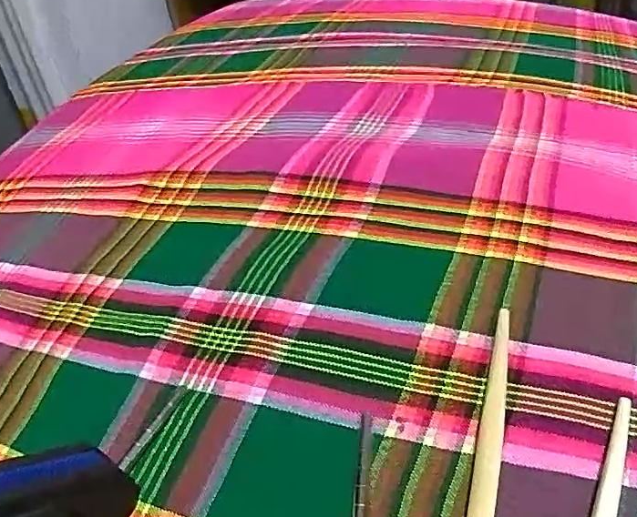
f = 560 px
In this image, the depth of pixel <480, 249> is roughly 187 millimetres.
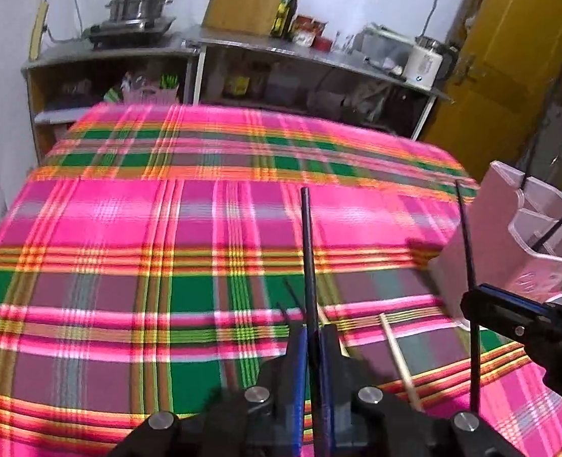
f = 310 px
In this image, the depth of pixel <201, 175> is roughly 353 millimetres.
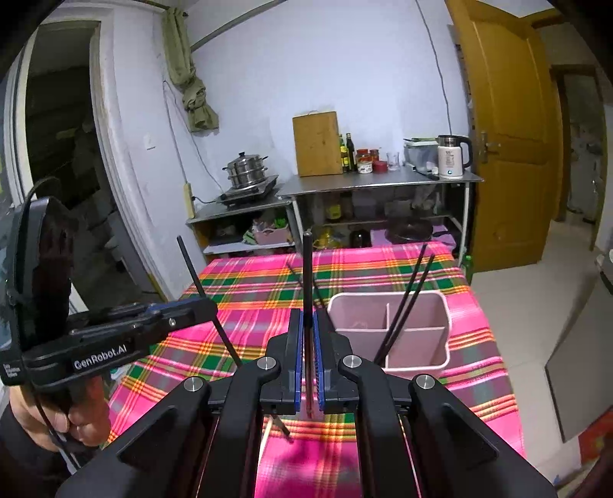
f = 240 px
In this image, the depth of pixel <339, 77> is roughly 1250 millimetres.
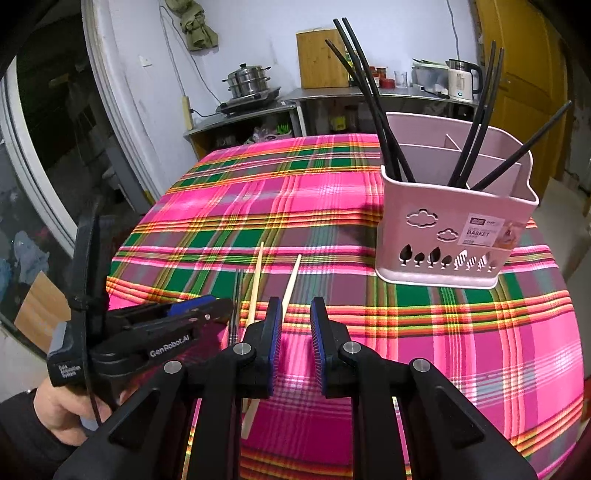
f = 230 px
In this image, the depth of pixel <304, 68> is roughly 1180 millimetres.
